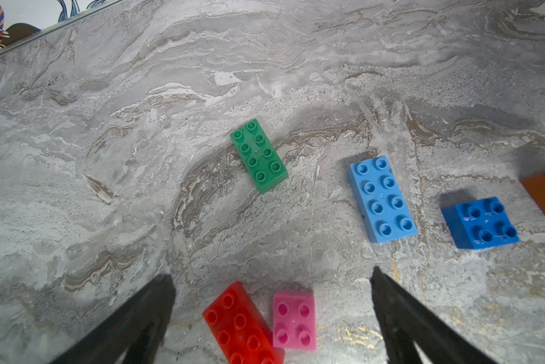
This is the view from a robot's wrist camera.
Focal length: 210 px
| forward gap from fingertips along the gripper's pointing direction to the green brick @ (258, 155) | 126 mm |
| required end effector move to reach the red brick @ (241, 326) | 23 mm left, then 84 mm down, then 29 mm forward |
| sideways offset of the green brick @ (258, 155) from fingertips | 14 mm left |
